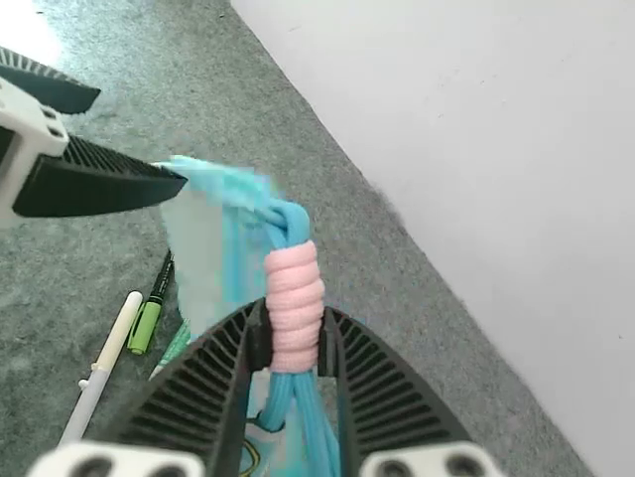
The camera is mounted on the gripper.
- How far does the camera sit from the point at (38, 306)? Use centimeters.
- 33 cm.
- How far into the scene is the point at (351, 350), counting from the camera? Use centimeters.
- 11 cm.
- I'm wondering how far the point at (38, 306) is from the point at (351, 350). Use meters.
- 0.31 m.
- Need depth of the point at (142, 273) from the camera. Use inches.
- 15 in.
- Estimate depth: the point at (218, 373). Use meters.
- 0.10 m.
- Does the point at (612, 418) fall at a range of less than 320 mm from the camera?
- No.
